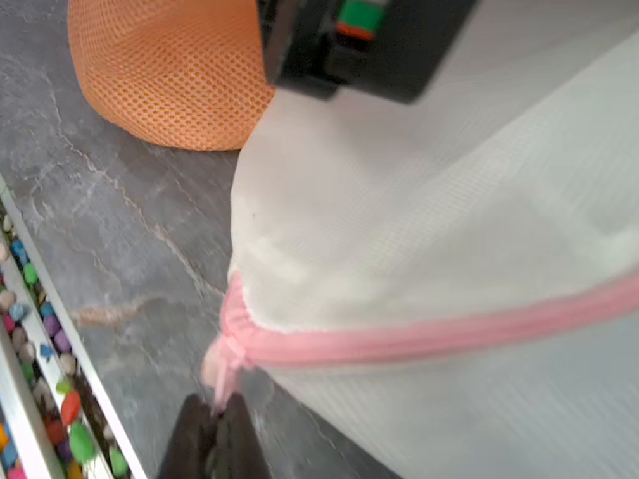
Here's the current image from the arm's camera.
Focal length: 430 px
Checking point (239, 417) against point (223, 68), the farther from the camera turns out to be point (223, 68).
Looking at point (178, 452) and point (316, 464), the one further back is point (316, 464).
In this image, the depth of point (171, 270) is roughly 0.210 meters.
